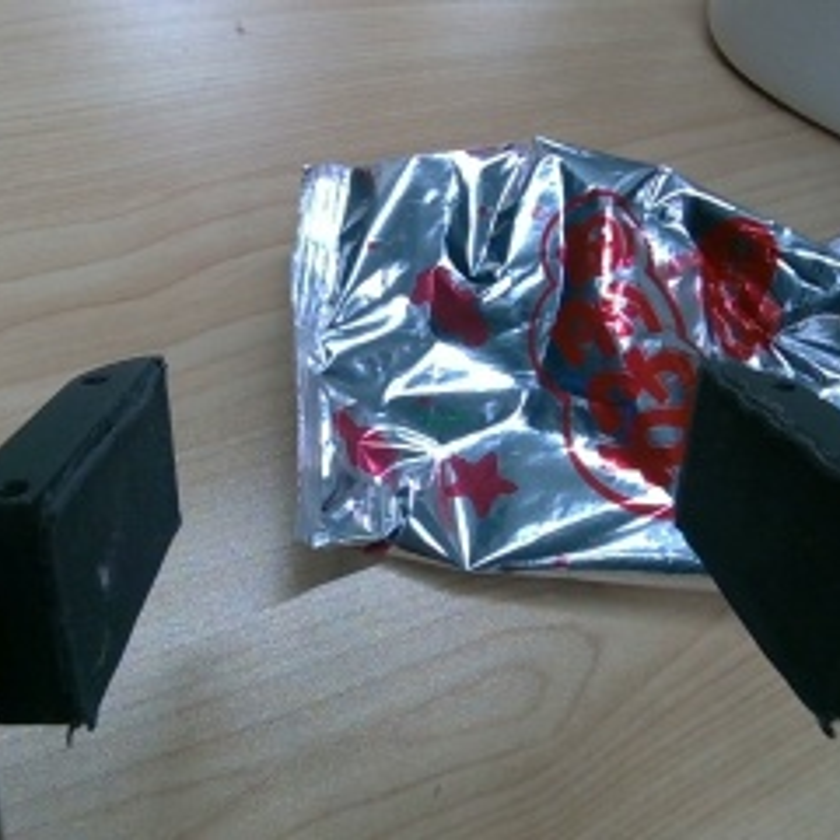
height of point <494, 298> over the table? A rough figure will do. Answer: around 0.02 metres
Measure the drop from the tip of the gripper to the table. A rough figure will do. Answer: around 0.06 metres
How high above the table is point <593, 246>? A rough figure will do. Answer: around 0.03 metres
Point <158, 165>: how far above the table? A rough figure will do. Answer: around 0.00 metres
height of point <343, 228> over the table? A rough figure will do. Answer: around 0.02 metres
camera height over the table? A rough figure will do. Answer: around 0.14 metres
